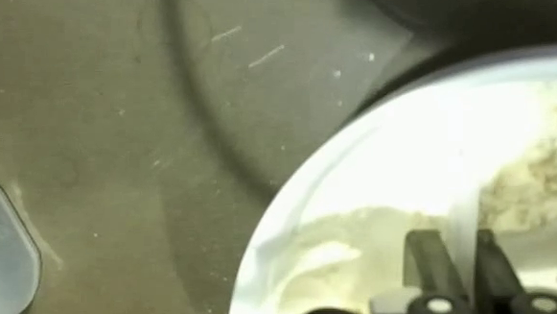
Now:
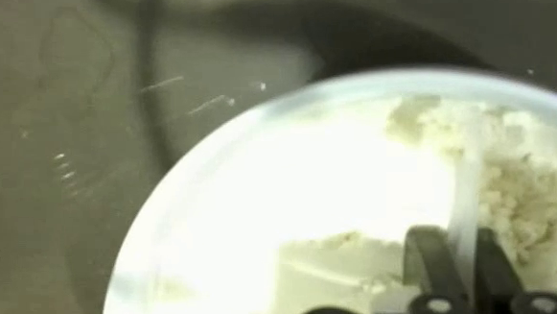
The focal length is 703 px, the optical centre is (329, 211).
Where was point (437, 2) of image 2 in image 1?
out of view
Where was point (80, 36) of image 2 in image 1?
[177, 8]
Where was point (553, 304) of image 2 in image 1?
on the gripper
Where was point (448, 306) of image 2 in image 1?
on the gripper
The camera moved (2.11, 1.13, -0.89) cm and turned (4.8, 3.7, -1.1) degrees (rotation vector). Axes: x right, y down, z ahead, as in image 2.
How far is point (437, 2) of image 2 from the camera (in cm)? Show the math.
In image 1: out of view, so can't triangulate
Depth ≈ 20.8 cm
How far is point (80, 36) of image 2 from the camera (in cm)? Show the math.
In image 1: (177, 8)
Lens distortion: small
With the camera's turn undone = (177, 8) rotated by (-4.8, -3.7, 1.1) degrees = (136, 64)
Shift in x = 136 − 80 = 56 px
Pixels from centre = 136 − 329 = -193 px
Depth = (focal length × move right − pixels from centre × move ahead) / shift = (703 × 2.11 − (-193) × (-0.89)) / 56 = (1483.33 − 171.77) / 56 = 1311.56 / 56 = 23.4 cm
